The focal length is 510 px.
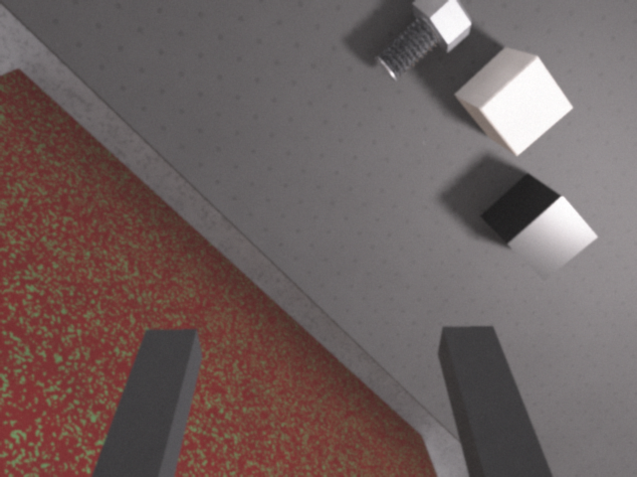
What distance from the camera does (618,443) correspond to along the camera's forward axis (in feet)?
1.708

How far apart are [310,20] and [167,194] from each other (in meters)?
0.930

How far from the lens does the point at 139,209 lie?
104.8 cm

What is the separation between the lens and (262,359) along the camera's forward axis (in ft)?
3.492

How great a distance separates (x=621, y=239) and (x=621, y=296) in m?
0.057

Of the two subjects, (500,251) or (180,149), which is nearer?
(180,149)

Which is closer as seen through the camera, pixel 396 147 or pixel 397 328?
pixel 396 147

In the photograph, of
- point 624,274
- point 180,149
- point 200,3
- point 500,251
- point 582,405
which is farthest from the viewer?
point 582,405

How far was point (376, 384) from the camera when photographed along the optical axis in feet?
4.974

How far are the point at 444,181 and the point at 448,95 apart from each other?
6.0cm

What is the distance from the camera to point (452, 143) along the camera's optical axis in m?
0.350

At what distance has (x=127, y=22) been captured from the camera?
0.291m

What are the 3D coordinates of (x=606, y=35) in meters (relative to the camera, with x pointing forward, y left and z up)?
(0.330, -0.185, 0.131)

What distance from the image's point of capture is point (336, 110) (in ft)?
1.081

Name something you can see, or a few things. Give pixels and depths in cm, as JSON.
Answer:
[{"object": "block", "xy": [538, 226], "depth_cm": 33.5}, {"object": "cube", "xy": [514, 99], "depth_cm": 29.8}, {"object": "bolt", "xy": [424, 35], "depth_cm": 29.3}]

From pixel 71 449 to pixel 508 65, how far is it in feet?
1.841

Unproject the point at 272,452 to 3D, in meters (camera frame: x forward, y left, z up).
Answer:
(0.869, 0.078, -0.364)

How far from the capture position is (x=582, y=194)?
381mm
